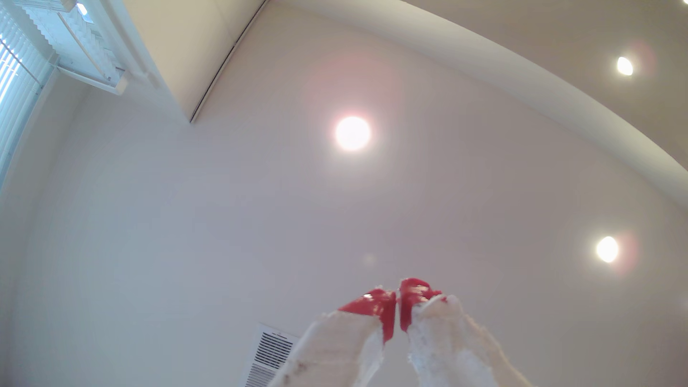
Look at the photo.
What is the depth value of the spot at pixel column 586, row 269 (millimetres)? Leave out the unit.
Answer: 869
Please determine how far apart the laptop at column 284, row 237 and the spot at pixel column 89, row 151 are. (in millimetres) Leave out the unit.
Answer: Not in this picture.
